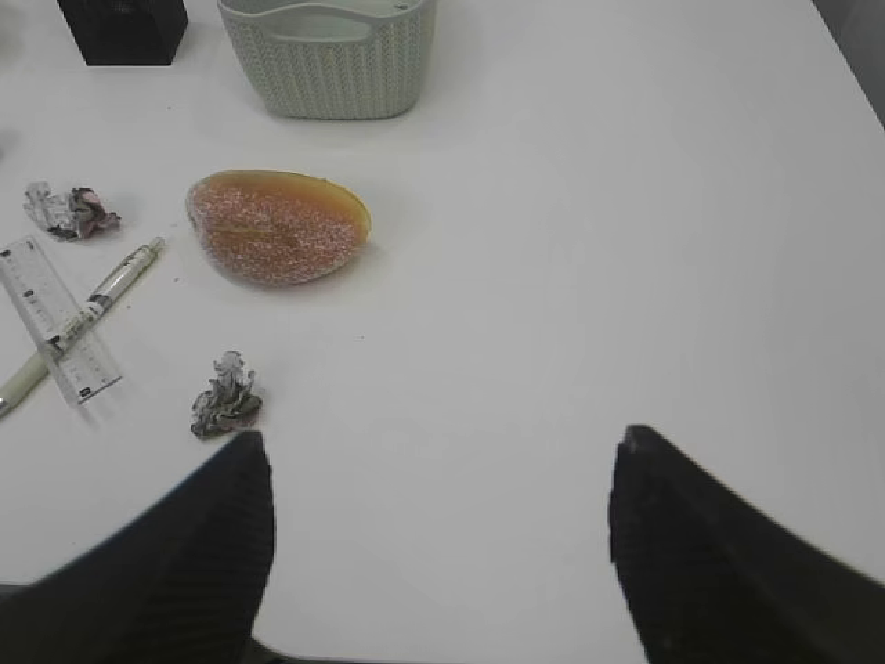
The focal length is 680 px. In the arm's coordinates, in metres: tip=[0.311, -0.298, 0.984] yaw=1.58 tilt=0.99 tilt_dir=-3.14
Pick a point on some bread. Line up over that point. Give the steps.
Bread: pixel (277, 224)
Spot straight below the gripper: (427, 627)
Offset right in the picture ≈ -0.086 m
Offset up in the picture ≈ 0.207 m
Picture right, in the arm's axes = (cos(yaw), sin(yaw)) = (cos(1.58), sin(1.58)) = (-0.009, 1.000)
Picture up, in the arm's axes = (-sin(yaw), cos(yaw)) = (-1.000, -0.009)
Move = offset right × picture right + offset up × picture up = -0.086 × (-0.009, 1.000) + 0.207 × (-1.000, -0.009) = (-0.206, -0.088) m
New position = tip + move = (0.311, -0.298) + (-0.206, -0.088) = (0.105, -0.386) m
Distance to move = √((-0.206)² + (-0.088)²) = 0.224 m
Already lined up (within 0.02 m)? 0.224 ≥ 0.02, so no
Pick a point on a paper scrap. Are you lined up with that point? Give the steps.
Paper scrap: pixel (224, 396)
Spot straight below the gripper: (427, 627)
Offset right in the picture ≈ -0.107 m
Offset up in the picture ≈ 0.111 m
Picture right, in the arm's axes = (cos(yaw), sin(yaw)) = (cos(1.58), sin(1.58)) = (-0.009, 1.000)
Picture up, in the arm's axes = (-sin(yaw), cos(yaw)) = (-1.000, -0.009)
Move = offset right × picture right + offset up × picture up = -0.107 × (-0.009, 1.000) + 0.111 × (-1.000, -0.009) = (-0.110, -0.108) m
New position = tip + move = (0.311, -0.298) + (-0.110, -0.108) = (0.201, -0.406) m
Distance to move = √((-0.110)² + (-0.108)²) = 0.154 m
Lined up (within 0.02 m)? 0.154 ≥ 0.02, so no
